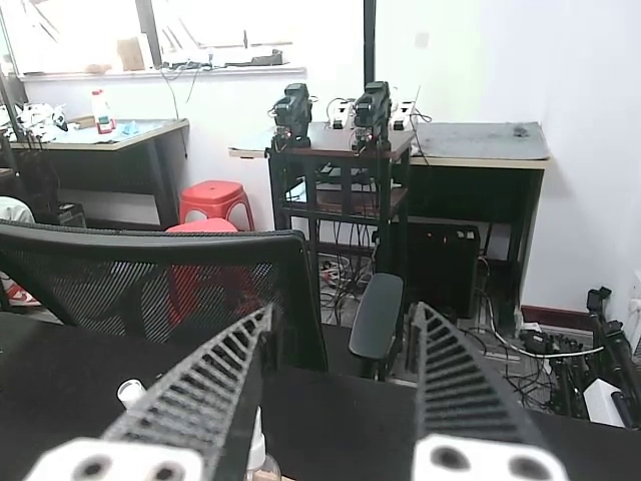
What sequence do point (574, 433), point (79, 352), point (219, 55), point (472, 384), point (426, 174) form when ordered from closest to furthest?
1. point (472, 384)
2. point (574, 433)
3. point (79, 352)
4. point (426, 174)
5. point (219, 55)

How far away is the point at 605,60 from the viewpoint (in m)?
1.390

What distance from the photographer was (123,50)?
7.049ft

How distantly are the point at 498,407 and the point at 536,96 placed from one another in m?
1.686

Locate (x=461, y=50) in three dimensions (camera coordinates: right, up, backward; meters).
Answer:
(0.508, 0.636, -1.569)

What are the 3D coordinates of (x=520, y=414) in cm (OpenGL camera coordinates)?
(4.1, -3.6, -9.1)

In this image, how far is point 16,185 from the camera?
1.995 m

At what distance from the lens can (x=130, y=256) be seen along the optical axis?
0.501 meters

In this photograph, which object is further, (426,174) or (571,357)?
(426,174)

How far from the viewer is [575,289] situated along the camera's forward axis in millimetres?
1661

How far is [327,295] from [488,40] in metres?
1.082

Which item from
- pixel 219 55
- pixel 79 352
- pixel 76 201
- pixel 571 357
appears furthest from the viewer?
pixel 76 201

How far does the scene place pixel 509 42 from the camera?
1.502 meters

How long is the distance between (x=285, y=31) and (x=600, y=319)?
1571 mm

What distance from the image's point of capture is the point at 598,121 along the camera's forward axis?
1452mm

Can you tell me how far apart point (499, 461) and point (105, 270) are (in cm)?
52.6

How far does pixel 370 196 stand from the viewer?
4.011 ft

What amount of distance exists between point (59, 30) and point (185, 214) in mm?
1133

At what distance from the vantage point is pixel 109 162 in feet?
7.516

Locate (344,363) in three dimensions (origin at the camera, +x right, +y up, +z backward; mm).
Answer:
(55, -235, -827)

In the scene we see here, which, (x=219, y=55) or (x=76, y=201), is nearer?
(x=219, y=55)

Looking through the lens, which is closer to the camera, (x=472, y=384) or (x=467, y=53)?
(x=472, y=384)

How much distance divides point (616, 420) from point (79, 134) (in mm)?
2108
